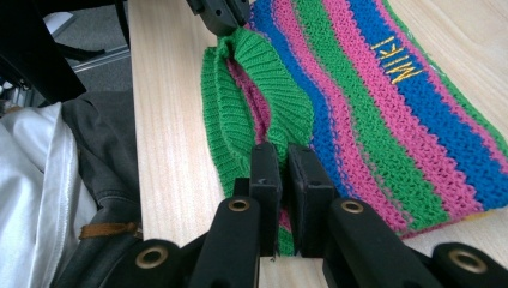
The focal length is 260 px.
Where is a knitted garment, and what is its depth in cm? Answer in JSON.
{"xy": [328, 59], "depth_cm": 14.8}
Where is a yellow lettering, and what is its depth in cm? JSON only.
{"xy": [404, 69], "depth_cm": 12.6}
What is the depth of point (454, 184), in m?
0.093
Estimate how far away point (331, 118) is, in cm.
11.5
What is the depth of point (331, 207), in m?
0.069
